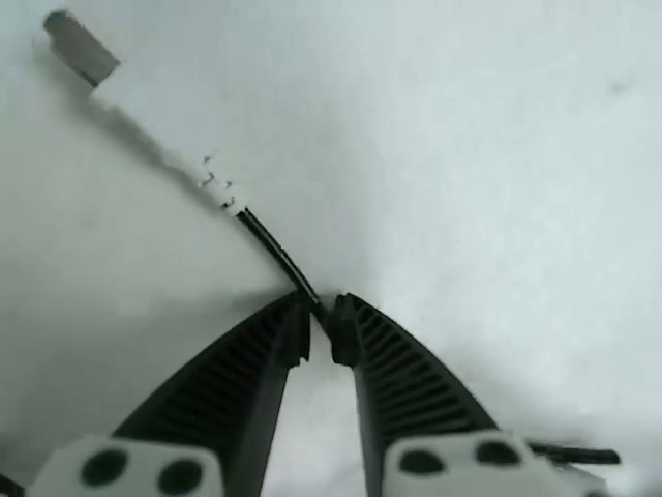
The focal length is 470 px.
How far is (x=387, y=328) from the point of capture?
0.367 feet

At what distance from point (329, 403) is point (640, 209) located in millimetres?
101

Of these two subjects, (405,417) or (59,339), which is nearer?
(405,417)

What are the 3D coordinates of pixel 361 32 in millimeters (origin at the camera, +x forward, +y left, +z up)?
(117, -5, 54)

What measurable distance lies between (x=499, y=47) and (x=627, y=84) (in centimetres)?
3.7

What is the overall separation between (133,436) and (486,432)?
6.2 centimetres

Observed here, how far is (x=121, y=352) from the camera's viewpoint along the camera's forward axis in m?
0.126

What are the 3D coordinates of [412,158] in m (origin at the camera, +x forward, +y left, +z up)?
(0.123, -0.019, 0.024)

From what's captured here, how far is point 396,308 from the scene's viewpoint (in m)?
0.129

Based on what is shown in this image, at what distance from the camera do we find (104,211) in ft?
0.394

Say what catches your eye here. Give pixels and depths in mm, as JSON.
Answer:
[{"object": "lead", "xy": [275, 254], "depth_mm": 122}]

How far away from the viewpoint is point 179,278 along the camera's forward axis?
0.407 ft

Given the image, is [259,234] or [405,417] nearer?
[405,417]

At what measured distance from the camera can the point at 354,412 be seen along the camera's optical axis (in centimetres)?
13.0

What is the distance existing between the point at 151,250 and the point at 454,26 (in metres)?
0.097

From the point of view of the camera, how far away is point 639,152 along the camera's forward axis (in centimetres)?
12.7

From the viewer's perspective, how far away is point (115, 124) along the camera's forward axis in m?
0.117
